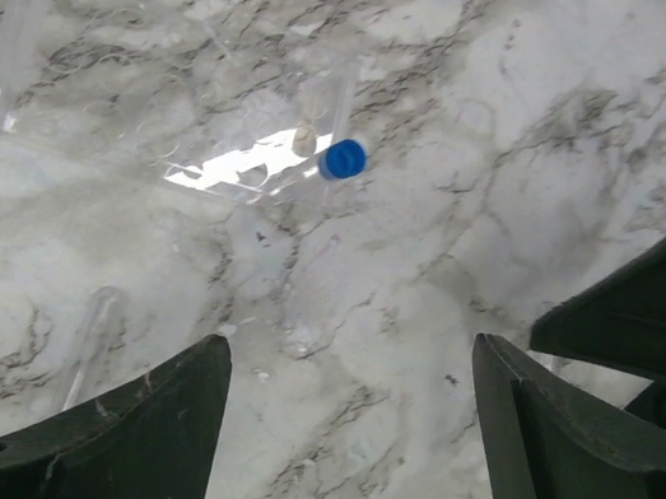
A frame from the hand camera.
- Which sits in front relative to the camera, the spot at (x=191, y=452) or the spot at (x=269, y=32)?
- The spot at (x=191, y=452) is the nearer one.
- How far away from the viewer does the spot at (x=312, y=397) sit? A rough figure will do.
- Somewhere near 11 inches.
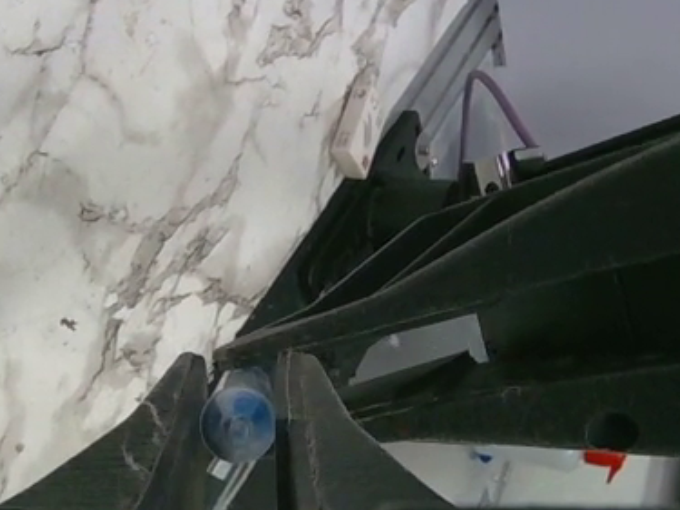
- Which sits in front relative to the camera, the spot at (x=218, y=316) or the spot at (x=13, y=240)?
- The spot at (x=13, y=240) is the nearer one.
- How far away from the viewer does the spot at (x=553, y=262) sit? A rough figure will do.
- Somewhere near 6 inches.
